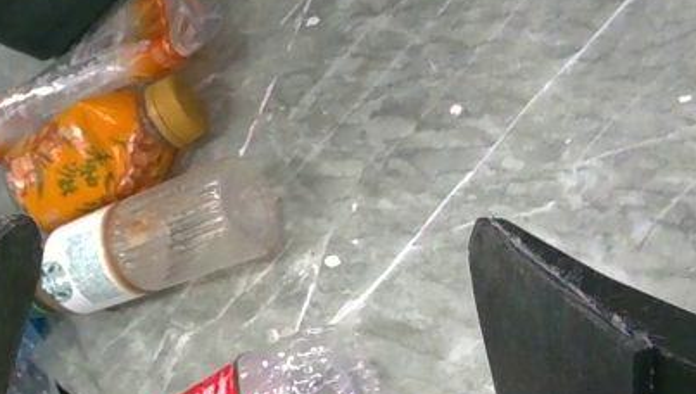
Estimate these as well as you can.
I want to know how far the spot at pixel 192,349 is from the camera. (in cm) A rough figure will do.
That's 40 centimetres.

I want to know how far the spot at pixel 316,310 is from the camera. (in cm) A rough figure will do.
That's 37 centimetres.

I want to know how far the spot at pixel 323,123 is from the camera. (in cm) A rough figure will do.
That's 40 centimetres.

I want to know how far the spot at pixel 102,218 is from the camera. (in cm) A rough figure will do.
That's 39 centimetres.

I want to know how far the spot at pixel 446,82 is from the camera. (in cm) A rough figure will do.
That's 37 centimetres.

I want to know how far the spot at pixel 202,285 is from the camera. (in cm) A rough figure will do.
That's 41 centimetres.

Say the depth of the spot at pixel 613,251. (in cm) A rough figure will do.
Approximately 31 centimetres.

How far from the spot at pixel 613,251 is the spot at pixel 202,285 (cm)? A rough figure will do.
It's about 21 centimetres.

